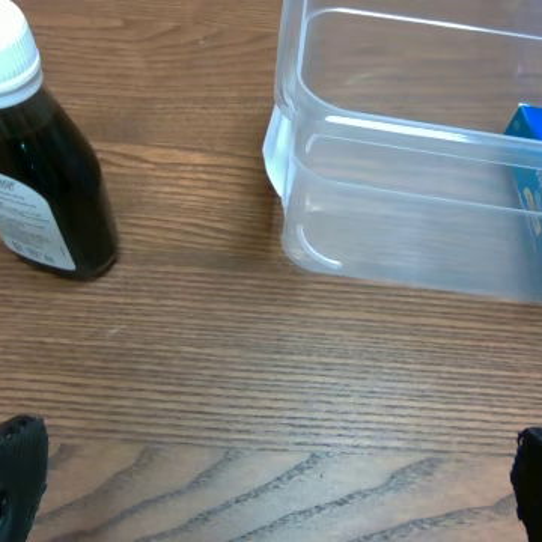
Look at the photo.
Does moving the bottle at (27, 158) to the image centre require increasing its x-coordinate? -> yes
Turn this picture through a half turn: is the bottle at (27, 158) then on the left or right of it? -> right
